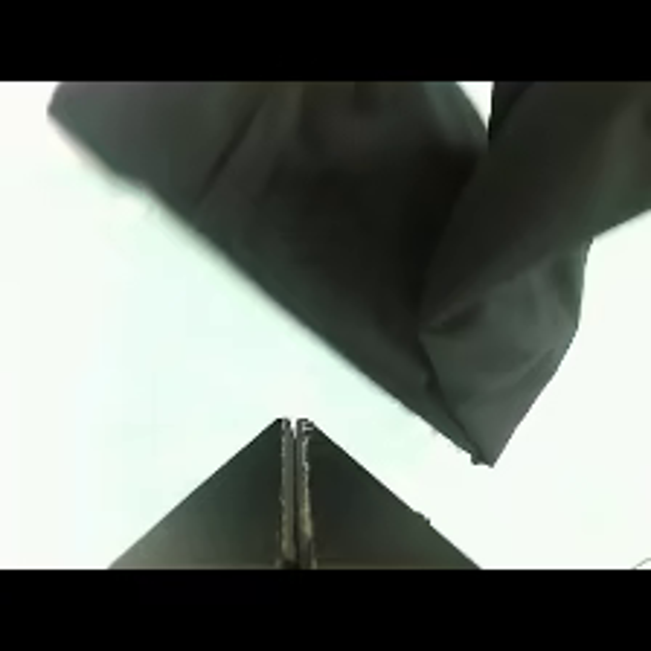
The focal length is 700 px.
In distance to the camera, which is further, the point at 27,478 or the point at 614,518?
the point at 614,518

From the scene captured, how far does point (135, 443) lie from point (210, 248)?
0.310 ft

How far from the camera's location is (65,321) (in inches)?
11.14

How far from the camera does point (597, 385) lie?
1.741ft

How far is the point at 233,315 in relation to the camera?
332 mm

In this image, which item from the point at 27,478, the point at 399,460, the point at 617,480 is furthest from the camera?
the point at 617,480

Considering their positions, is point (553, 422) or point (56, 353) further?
point (553, 422)

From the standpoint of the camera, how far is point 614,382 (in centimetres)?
54.3

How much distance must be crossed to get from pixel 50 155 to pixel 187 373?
4.28 inches

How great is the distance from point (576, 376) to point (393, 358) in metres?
0.194

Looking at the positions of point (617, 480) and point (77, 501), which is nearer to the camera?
point (77, 501)

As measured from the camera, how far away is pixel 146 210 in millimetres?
304

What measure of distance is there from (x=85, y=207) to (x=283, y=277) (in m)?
0.104

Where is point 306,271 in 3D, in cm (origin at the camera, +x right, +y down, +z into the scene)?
(0.2, -3.3, 35.6)

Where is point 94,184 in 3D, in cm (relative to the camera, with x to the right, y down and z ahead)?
(-8.7, -6.3, 28.9)

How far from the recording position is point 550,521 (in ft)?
1.673

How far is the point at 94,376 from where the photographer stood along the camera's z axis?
29.1 cm

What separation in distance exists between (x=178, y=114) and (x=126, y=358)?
4.33 inches

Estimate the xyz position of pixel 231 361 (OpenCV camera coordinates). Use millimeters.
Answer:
(-34, 12, 332)

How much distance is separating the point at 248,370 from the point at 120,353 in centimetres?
6.6

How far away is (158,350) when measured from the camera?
0.309 metres

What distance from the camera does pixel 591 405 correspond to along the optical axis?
1.738 ft

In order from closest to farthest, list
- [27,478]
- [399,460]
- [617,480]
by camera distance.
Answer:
[27,478] → [399,460] → [617,480]
